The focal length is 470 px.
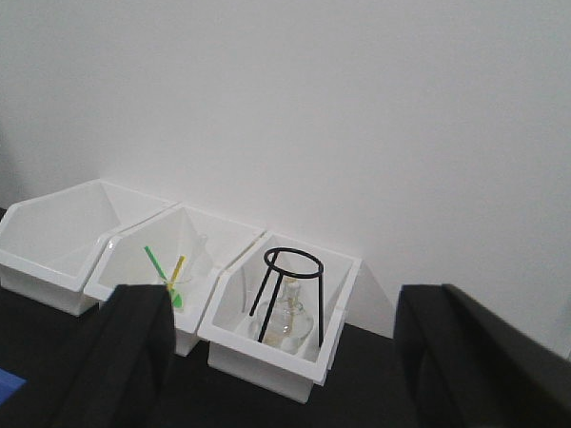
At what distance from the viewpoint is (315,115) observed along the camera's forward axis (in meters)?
0.69

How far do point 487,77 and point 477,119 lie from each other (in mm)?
56

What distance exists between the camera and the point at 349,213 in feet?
2.36

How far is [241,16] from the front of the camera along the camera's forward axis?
685 millimetres

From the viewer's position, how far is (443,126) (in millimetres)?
652

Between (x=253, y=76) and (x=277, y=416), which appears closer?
(x=277, y=416)

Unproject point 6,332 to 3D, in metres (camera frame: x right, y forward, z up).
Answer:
(-0.337, 0.577, -0.143)

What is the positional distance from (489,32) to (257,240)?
0.43 metres

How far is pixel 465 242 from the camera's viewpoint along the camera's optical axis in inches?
27.01

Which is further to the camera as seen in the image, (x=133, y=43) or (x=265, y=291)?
(x=133, y=43)

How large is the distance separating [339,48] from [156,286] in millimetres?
612

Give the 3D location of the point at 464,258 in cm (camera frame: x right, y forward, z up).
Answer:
(26.0, 69.2, -6.4)

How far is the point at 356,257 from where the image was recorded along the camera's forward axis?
73.7 cm

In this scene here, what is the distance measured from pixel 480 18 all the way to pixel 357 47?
0.16 meters

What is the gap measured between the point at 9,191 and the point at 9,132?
0.11m

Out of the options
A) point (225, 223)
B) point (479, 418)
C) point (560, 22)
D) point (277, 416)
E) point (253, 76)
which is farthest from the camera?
point (225, 223)

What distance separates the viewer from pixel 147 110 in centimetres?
76.6

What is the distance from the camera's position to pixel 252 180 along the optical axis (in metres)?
0.75

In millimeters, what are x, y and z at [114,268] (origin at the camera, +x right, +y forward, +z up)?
(-225, 625, -72)

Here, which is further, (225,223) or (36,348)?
(225,223)

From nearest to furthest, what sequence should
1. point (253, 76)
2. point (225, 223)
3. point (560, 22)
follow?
1. point (560, 22)
2. point (253, 76)
3. point (225, 223)

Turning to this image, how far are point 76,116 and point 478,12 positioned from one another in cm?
64.5

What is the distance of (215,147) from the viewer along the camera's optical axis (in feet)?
2.47
